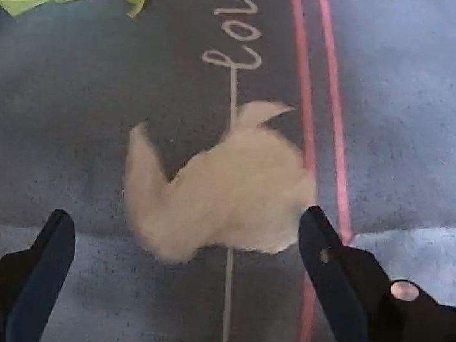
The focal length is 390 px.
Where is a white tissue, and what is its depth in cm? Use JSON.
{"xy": [243, 193], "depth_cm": 14.4}
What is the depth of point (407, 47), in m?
0.167
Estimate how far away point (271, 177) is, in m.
0.146
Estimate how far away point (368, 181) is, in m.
0.145
